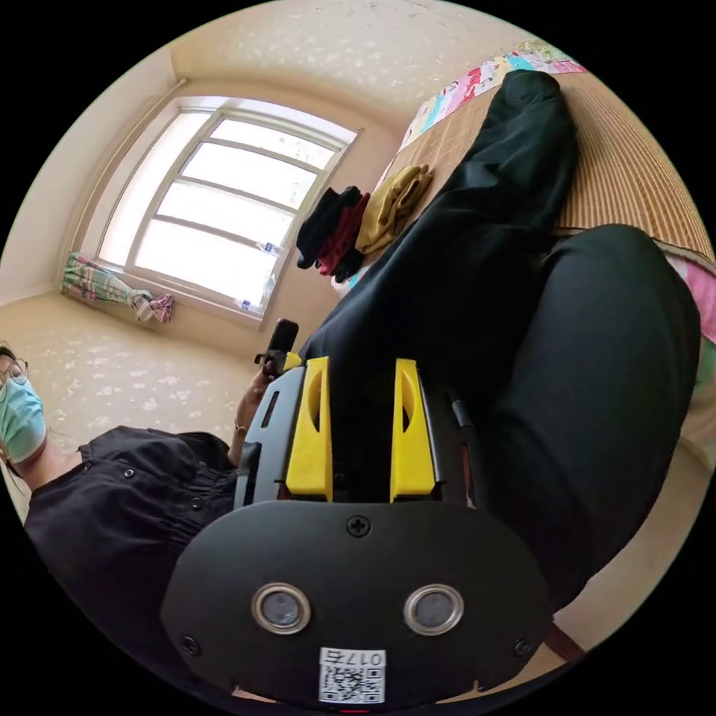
Comparing the spot at column 310, row 228 with the spot at column 307, row 468, the nearer to the camera is the spot at column 307, row 468.
The camera is separated from the spot at column 253, row 265 by 135.3cm.
The picture puts the spot at column 233, row 256 at a depth of 128.5cm.
The depth of the spot at column 191, row 344 is 116.1cm.
